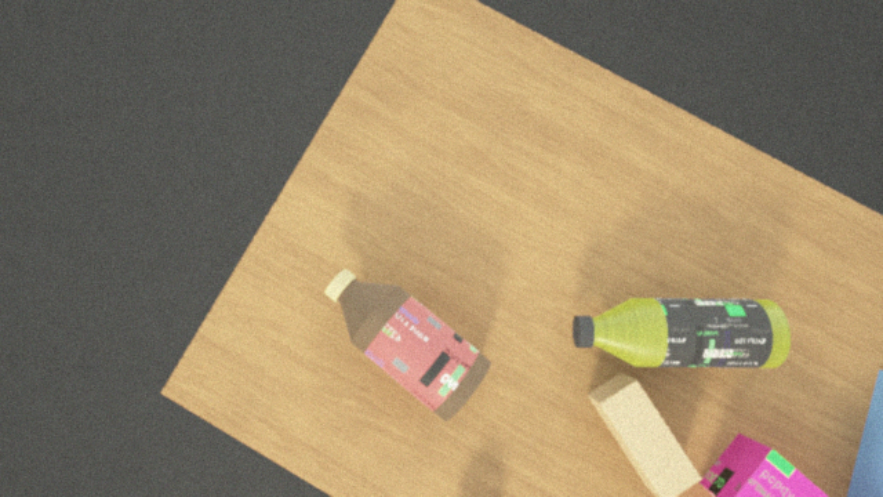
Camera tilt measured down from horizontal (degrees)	85 deg
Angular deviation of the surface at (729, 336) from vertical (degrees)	89 deg
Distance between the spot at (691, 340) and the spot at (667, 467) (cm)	12 cm
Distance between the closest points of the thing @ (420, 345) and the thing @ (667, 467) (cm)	10 cm
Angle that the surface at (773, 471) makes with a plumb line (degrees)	90 deg
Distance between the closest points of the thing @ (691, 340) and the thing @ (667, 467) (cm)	1 cm
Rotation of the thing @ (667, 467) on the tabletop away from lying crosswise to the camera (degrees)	58 deg
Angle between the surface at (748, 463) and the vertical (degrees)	0 deg
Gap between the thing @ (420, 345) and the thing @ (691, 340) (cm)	8 cm
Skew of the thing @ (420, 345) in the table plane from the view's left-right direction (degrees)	39 deg
